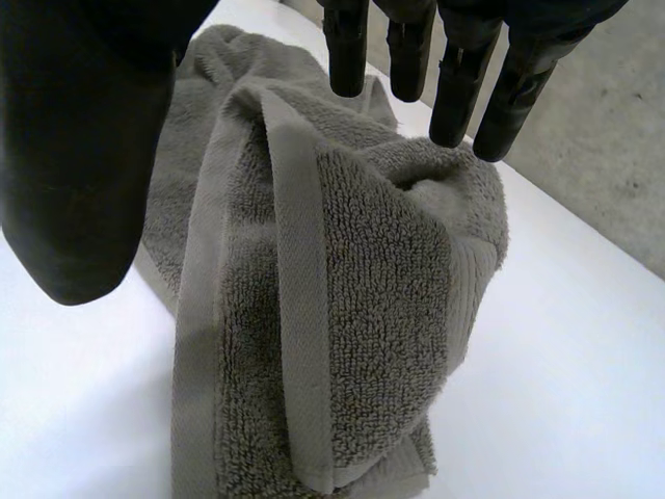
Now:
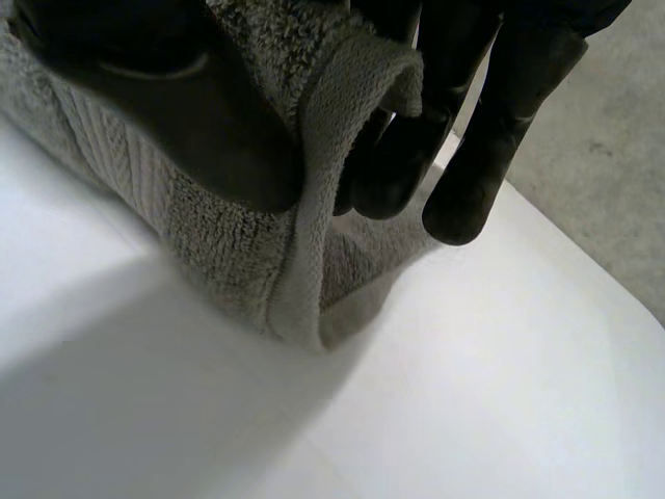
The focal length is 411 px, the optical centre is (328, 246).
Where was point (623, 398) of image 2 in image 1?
out of view
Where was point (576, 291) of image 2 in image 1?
out of view
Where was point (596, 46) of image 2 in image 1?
out of view
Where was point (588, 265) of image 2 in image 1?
out of view
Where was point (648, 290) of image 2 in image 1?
out of view
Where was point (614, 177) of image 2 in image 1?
out of view
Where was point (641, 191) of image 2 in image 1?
out of view
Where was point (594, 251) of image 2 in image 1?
out of view
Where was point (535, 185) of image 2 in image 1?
out of view
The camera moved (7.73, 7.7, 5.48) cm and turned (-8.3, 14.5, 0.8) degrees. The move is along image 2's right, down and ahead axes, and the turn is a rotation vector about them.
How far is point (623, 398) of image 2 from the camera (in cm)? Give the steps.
Match in image 1: out of view, so can't triangulate
Depth ≈ 31.6 cm
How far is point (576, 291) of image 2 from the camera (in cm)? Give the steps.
Match in image 1: out of view, so can't triangulate
Depth ≈ 42.3 cm
